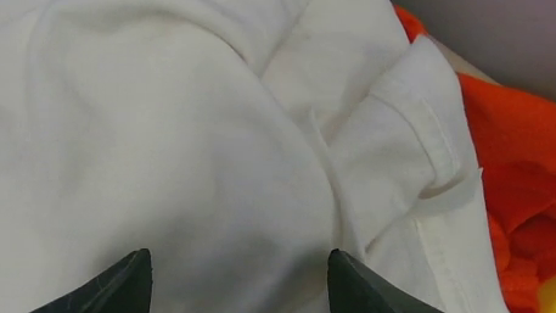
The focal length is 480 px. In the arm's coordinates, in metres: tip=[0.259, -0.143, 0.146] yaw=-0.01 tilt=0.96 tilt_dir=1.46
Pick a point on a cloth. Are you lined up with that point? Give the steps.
Cloth: pixel (85, 84)
Going straight down, the gripper lands at: (236, 264)
Offset right in the image: about -0.050 m
Offset up in the image: about 0.061 m
Image right, in the arm's axes = (cos(yaw), sin(yaw)) = (cos(-0.01), sin(-0.01)) = (1.000, -0.010)
Image up, in the arm's axes = (-sin(yaw), cos(yaw)) = (0.010, 1.000)
Move = offset right * image right + offset up * image up = -0.050 * (1.000, -0.010) + 0.061 * (0.010, 1.000) = (-0.049, 0.061) m
Goal = tip + move = (0.259, -0.143) + (-0.049, 0.061) = (0.210, -0.082) m
Length of the move = sqrt((-0.049)^2 + 0.061^2) = 0.078 m
Lined up (within 0.02 m)? 0.078 >= 0.02, so no
